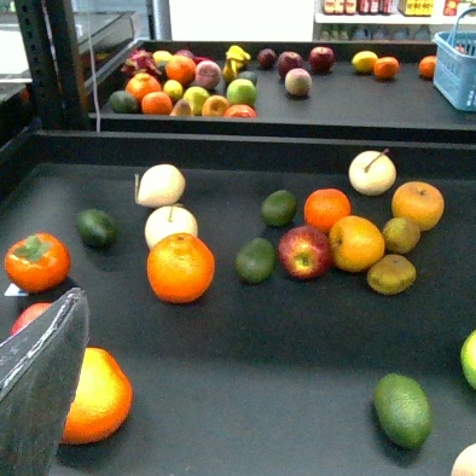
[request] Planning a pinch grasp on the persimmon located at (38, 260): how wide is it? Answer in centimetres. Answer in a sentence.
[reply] The real width of the persimmon located at (38, 260) is roughly 8.5 cm.
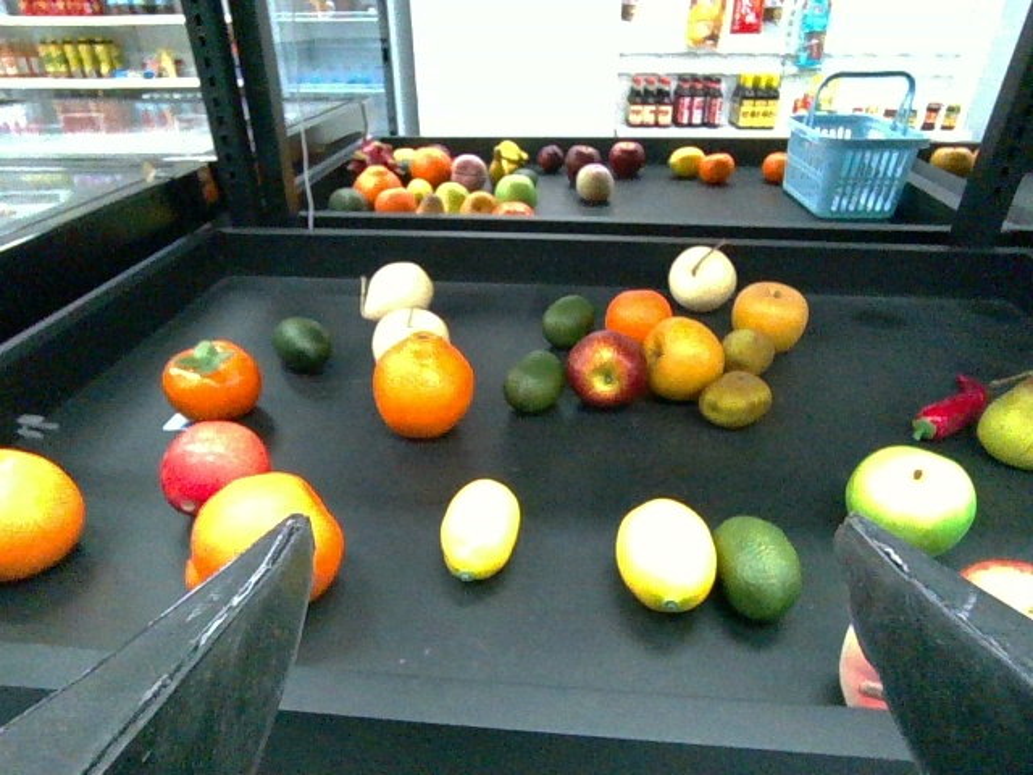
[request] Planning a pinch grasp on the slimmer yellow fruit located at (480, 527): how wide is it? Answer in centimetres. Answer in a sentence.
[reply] The real width of the slimmer yellow fruit located at (480, 527) is roughly 5.9 cm.
